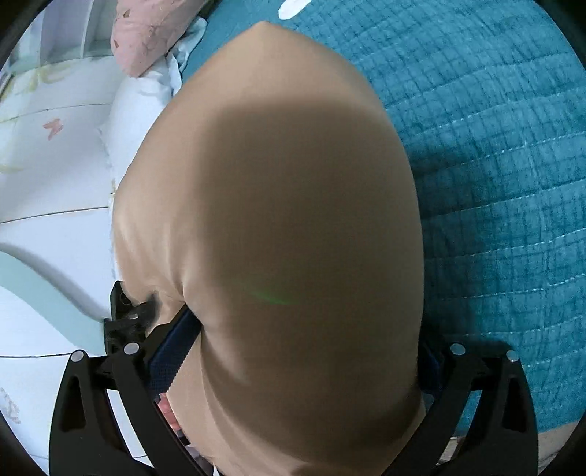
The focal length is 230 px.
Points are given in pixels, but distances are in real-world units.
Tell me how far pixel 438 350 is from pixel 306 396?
50 millimetres

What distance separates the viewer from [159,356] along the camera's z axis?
63mm

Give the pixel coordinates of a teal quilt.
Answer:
(494,147)

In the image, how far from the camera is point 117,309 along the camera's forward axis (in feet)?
0.630

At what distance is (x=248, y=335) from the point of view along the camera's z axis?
70mm

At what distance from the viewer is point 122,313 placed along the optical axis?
196mm

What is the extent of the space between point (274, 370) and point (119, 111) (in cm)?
53.6

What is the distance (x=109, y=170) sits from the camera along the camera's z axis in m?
0.487

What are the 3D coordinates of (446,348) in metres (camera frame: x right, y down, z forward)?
(0.056, 0.040, 0.062)

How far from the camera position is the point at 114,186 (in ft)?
1.620

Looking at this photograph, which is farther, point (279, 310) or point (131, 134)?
point (131, 134)

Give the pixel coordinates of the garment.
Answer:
[286, 238]

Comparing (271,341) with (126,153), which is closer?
(271,341)

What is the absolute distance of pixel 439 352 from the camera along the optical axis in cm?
6.2

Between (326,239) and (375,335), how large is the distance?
3.5cm

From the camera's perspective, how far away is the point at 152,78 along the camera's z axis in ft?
0.929

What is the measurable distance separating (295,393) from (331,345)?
0.068 ft

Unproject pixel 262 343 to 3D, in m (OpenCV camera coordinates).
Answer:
(-0.010, 0.034, 0.068)

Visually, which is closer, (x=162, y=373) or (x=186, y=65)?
(x=162, y=373)
